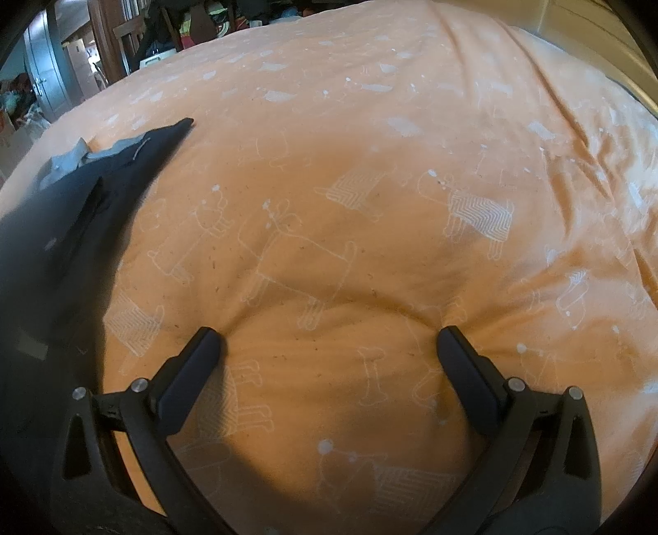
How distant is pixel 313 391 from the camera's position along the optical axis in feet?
0.302

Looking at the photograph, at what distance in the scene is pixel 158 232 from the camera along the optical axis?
0.136m

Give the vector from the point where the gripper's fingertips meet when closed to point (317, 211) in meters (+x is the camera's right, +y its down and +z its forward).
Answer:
(-0.006, -0.064, 0.006)

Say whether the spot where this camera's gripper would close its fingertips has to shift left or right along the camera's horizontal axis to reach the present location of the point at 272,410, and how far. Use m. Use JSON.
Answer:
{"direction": "left", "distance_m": 0.023}

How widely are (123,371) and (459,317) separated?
17.0 cm

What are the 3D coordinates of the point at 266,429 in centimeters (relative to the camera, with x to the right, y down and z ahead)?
(-2.4, 6.6, 8.5)

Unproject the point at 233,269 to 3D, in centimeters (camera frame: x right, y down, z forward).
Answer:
(-4.6, 0.3, 12.0)

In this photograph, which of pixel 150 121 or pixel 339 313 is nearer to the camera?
pixel 339 313

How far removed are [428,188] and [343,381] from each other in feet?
0.389

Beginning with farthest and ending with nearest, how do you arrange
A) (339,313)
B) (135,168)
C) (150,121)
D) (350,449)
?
(150,121)
(135,168)
(339,313)
(350,449)

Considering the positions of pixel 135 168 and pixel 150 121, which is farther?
pixel 150 121

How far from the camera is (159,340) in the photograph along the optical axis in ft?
0.336

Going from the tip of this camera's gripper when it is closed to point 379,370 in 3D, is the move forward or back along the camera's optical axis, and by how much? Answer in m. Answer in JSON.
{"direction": "back", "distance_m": 0.033}

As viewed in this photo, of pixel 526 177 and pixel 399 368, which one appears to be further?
pixel 526 177

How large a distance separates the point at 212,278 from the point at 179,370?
5.5cm

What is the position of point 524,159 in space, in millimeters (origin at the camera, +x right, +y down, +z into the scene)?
(175, -92, 162)

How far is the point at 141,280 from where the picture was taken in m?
0.119

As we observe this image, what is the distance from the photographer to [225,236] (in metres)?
0.129

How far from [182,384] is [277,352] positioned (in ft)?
0.139

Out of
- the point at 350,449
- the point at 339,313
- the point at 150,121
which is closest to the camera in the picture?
the point at 350,449

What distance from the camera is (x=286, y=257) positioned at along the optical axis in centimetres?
12.1

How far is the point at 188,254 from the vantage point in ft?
0.412

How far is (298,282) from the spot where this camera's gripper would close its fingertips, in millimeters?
34

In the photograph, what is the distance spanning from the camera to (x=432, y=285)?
0.368 ft

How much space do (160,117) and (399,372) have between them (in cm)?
35.6

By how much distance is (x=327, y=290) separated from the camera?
0.114 metres
